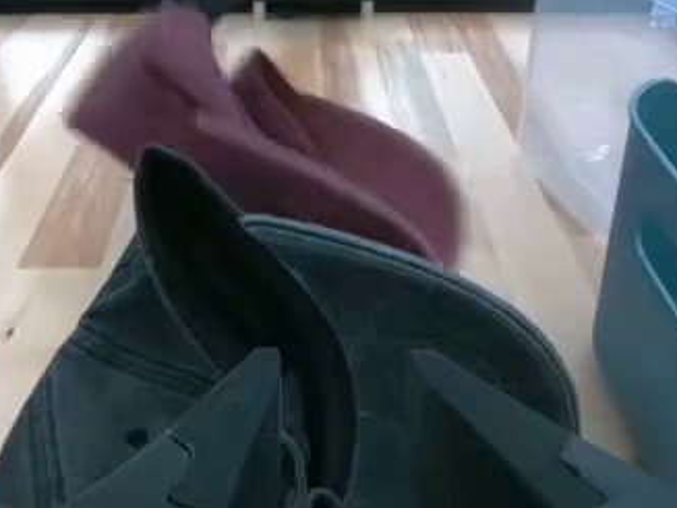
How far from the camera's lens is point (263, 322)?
24.2cm

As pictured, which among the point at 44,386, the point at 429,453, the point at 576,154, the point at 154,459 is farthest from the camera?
the point at 576,154

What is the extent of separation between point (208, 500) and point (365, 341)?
0.183m

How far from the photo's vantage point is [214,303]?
243 millimetres

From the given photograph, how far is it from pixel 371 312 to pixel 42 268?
212 millimetres

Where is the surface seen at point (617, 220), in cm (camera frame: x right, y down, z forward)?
(11.1, -1.3, 27.9)

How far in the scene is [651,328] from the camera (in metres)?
0.258

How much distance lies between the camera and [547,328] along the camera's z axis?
1.121 ft

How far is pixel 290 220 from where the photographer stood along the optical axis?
0.773 ft

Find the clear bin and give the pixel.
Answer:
[653, 27]

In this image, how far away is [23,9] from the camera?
2.200ft

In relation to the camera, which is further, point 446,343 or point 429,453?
point 446,343

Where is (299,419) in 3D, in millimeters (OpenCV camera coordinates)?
(-14, 58, 236)

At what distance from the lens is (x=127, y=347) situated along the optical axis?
290 mm

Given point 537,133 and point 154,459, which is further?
point 537,133

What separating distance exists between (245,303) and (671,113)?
0.192 metres

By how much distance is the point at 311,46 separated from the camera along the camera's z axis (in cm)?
61.7

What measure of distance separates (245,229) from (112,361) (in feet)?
0.338
